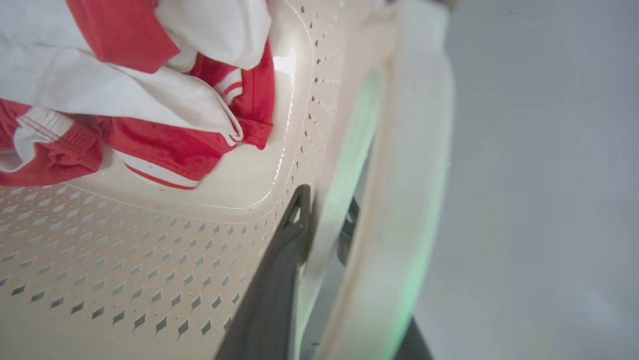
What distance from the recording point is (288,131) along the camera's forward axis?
219 mm

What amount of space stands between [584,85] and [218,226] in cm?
40.4

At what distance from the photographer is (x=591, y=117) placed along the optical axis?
256 mm

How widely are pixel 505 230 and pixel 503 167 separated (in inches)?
3.03

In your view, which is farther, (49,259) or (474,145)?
(474,145)

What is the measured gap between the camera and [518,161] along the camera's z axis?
0.27 meters

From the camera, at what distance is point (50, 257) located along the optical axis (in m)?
0.18

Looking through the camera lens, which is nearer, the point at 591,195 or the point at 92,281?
the point at 92,281

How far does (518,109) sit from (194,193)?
13.36 inches

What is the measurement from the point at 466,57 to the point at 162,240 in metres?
0.34

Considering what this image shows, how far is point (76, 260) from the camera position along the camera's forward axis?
0.606 feet

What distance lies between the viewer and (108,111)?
0.503 ft

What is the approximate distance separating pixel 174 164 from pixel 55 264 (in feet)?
0.38

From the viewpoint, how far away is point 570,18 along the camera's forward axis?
0.23 m

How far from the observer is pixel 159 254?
0.677ft

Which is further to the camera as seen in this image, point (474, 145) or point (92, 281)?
point (474, 145)

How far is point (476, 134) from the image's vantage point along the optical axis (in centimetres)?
26.3

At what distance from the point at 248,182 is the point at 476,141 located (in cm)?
24.4

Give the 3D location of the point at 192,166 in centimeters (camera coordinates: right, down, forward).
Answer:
(-10.3, -1.0, 20.3)

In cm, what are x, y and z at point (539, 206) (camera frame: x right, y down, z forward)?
(26.1, 3.3, 27.9)

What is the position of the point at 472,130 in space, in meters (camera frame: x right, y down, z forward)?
(0.166, -0.051, 0.262)
